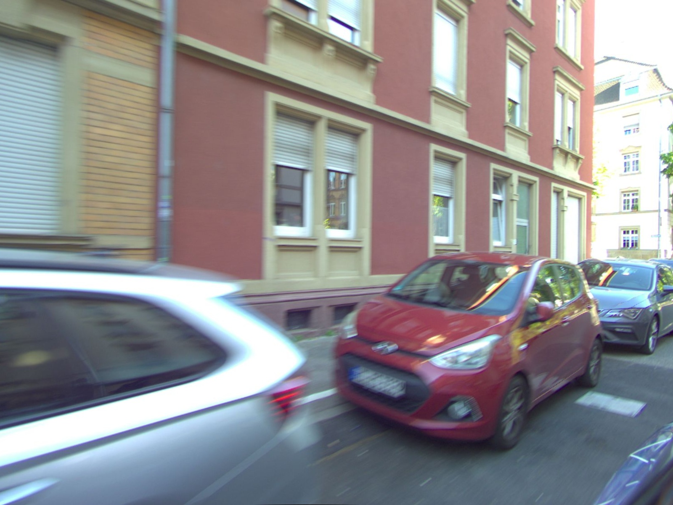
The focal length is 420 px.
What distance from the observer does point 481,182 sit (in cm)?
1087

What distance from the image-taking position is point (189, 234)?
5.45 meters

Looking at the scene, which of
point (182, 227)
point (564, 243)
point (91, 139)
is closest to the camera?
point (91, 139)

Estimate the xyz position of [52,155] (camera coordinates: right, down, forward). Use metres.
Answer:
(-3.19, -1.04, 4.47)

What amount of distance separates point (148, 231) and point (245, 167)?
166 cm

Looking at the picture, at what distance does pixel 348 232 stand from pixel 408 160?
82.0 inches

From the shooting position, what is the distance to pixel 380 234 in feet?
26.7

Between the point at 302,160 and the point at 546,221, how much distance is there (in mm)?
9918

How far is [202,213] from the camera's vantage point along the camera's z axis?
557 cm

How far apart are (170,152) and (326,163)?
2942 mm

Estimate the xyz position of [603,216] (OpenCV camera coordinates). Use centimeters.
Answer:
(2388, -311, 3920)

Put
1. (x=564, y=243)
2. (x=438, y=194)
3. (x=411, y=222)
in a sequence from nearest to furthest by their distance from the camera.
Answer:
(x=411, y=222), (x=438, y=194), (x=564, y=243)

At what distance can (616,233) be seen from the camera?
3840 cm

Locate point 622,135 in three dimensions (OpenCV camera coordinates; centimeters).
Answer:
(2474, -976, 3798)

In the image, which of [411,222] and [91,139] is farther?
[411,222]

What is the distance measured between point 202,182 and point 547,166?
38.0ft

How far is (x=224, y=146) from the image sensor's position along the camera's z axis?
5779 mm

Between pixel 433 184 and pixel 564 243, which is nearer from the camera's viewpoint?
pixel 433 184

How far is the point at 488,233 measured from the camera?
11107 mm

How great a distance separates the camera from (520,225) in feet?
44.1

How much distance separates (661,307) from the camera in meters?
7.15

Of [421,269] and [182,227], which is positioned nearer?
[421,269]

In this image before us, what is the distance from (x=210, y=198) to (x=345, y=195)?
127 inches
